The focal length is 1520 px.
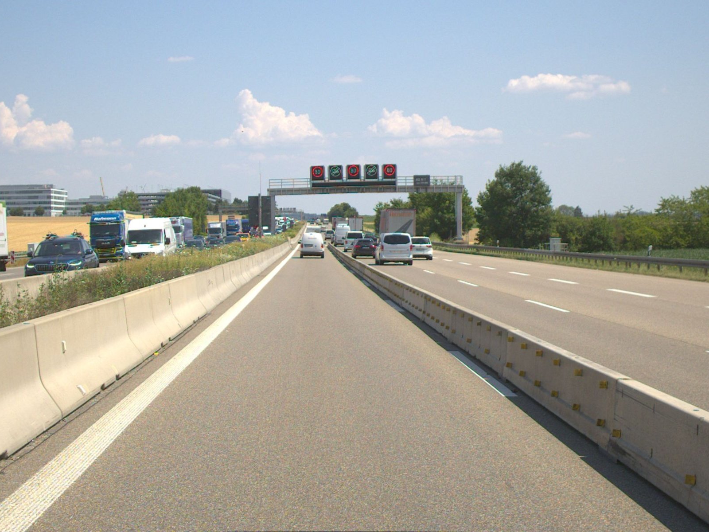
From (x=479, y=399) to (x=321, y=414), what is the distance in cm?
209

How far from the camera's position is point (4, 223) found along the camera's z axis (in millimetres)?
65419

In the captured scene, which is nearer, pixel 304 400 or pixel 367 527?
pixel 367 527

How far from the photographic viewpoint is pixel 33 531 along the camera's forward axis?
7.84 metres

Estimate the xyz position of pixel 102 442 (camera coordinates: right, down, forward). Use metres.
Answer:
(-1.87, 1.30, 11.26)

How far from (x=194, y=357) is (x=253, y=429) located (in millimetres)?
7037

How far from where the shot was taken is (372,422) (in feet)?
41.4

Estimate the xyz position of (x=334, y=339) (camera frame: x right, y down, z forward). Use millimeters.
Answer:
(-298, 1100, 22753)

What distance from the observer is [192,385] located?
51.4 feet

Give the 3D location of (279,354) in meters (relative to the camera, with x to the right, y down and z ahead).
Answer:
(-0.97, 1.15, 19.86)

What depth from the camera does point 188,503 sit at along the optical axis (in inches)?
343

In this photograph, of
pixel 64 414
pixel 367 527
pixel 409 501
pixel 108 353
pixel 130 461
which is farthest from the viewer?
pixel 108 353

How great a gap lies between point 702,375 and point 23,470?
9644 millimetres

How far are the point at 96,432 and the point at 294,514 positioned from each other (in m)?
3.71

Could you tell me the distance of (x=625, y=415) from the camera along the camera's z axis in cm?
1062

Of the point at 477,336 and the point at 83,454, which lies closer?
the point at 83,454

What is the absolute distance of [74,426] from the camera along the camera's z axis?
39.9ft

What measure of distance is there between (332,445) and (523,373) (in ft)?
16.2

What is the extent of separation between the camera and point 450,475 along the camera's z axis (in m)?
9.72

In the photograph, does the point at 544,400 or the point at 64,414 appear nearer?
the point at 64,414

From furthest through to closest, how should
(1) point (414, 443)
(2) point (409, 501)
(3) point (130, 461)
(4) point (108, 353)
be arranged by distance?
(4) point (108, 353) > (1) point (414, 443) > (3) point (130, 461) > (2) point (409, 501)

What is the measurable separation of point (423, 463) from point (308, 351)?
983 cm

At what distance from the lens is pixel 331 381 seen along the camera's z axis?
16.2 meters
